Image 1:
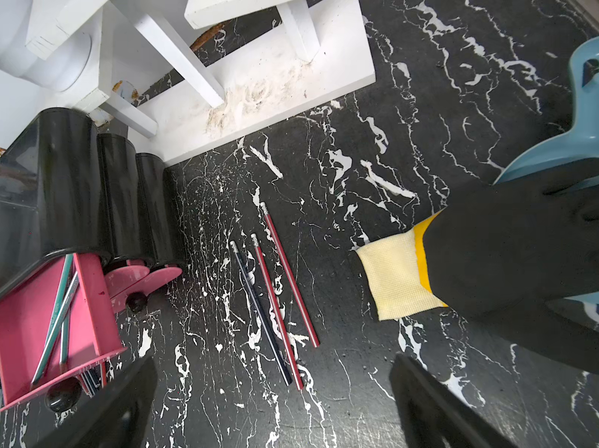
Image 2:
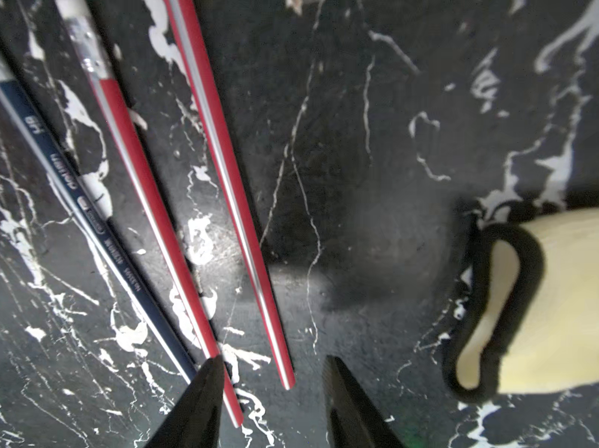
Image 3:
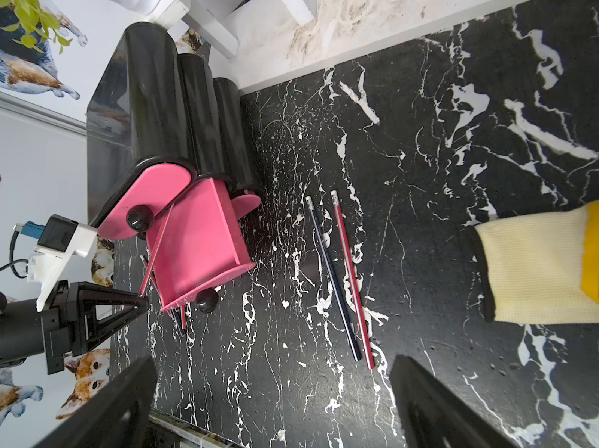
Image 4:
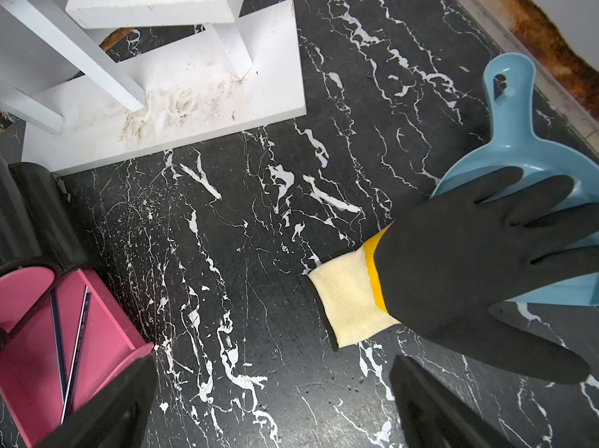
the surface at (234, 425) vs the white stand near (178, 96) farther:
The white stand near (178, 96).
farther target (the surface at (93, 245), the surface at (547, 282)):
The surface at (93, 245).
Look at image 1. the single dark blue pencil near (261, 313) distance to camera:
32cm.
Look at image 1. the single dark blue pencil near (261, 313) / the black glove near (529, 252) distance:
27cm.
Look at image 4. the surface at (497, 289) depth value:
23cm.
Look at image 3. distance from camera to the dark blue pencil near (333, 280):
30cm.
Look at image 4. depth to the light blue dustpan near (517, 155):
25cm.
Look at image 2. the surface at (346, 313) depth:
11cm.
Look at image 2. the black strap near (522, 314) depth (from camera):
8cm.
